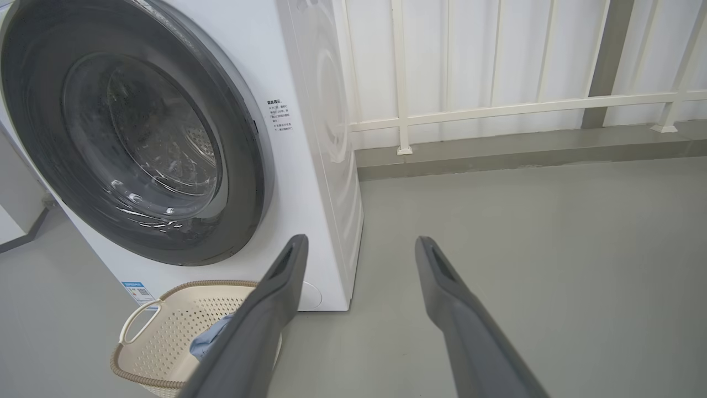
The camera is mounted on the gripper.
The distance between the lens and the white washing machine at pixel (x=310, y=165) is 44 cm.
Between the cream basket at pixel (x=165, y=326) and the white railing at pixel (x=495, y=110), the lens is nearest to the cream basket.
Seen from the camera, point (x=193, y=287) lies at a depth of 61 cm.
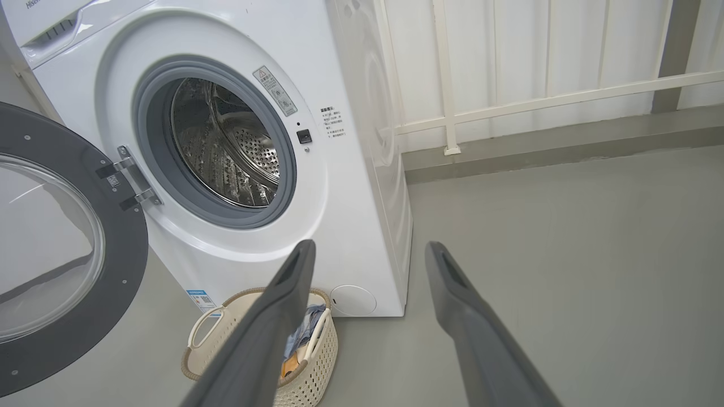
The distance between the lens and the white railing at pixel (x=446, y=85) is 109 cm.
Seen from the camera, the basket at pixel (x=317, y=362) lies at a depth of 48 cm.
